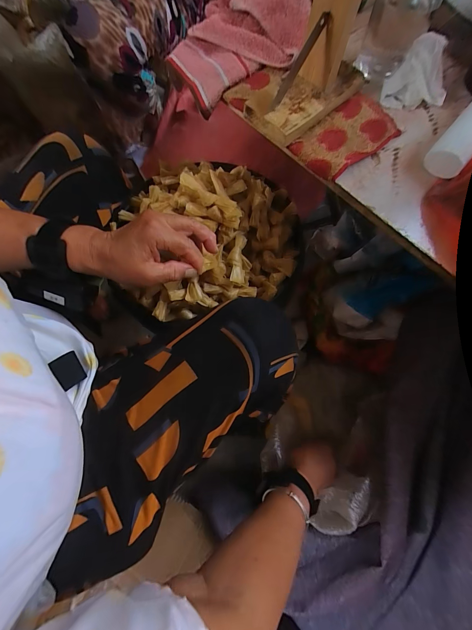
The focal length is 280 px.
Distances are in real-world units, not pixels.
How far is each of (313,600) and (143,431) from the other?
1.303 feet

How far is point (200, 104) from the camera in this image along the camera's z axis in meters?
0.369

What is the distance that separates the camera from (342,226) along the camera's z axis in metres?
0.440

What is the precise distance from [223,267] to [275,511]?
31.3 cm

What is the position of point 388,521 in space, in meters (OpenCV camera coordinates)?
(0.207, 0.280, 0.384)

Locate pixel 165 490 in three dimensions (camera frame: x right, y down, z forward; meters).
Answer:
(-0.070, 0.174, 0.279)

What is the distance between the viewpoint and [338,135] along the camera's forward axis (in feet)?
1.108

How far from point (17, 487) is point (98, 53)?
2.074 ft

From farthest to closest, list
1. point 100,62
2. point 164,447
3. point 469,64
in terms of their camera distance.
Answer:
point 100,62
point 469,64
point 164,447

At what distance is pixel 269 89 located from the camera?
1.111 ft

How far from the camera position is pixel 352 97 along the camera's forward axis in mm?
356

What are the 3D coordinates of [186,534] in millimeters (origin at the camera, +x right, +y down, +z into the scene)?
(-95, 418, 537)

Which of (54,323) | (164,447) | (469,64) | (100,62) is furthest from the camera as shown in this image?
(100,62)

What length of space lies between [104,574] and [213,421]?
0.155 metres

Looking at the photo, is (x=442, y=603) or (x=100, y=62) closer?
(x=442, y=603)

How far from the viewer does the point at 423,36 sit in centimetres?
32.2

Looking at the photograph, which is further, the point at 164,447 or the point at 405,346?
the point at 405,346

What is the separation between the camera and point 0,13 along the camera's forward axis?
0.612m

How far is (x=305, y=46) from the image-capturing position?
0.306 m

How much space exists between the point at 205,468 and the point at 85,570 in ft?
1.384

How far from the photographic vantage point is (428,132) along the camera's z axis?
342 millimetres

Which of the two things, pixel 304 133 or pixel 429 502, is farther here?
pixel 429 502

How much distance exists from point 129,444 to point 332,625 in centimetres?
45.8
